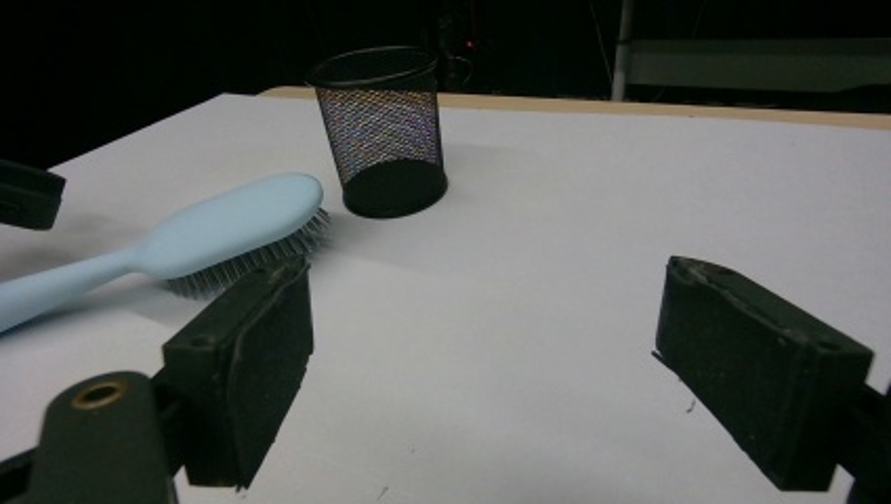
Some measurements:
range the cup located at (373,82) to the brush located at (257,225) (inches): 4
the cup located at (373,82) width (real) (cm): 7
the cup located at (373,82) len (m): 0.12
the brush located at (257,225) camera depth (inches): 10
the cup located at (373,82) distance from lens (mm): 270
